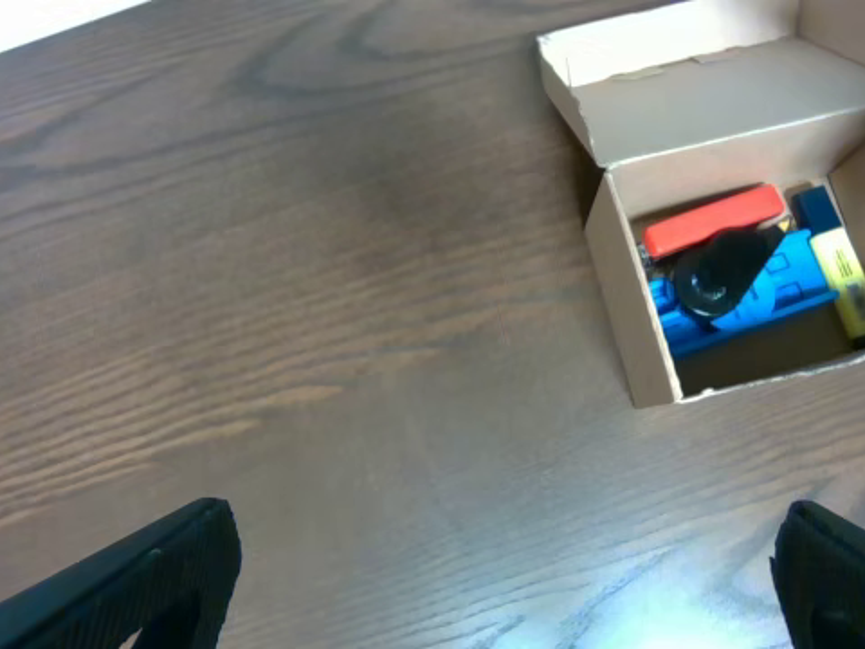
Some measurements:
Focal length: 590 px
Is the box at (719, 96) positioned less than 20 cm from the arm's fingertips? No
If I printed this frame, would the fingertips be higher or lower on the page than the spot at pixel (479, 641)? Higher
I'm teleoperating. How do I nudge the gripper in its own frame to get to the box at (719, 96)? Right by 14.1 cm, up by 3.9 cm, forward by 33.1 cm
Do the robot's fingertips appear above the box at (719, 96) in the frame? No
